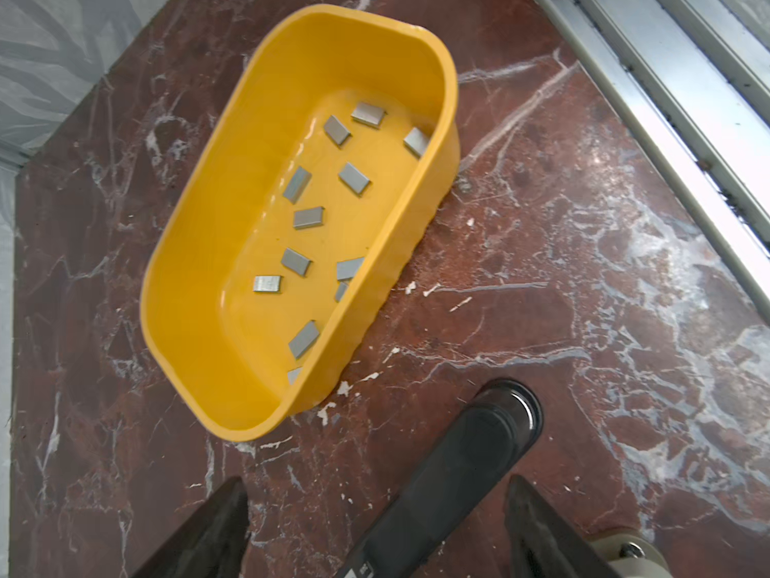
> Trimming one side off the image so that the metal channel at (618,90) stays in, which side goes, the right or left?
left
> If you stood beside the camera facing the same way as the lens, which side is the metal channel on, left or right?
right
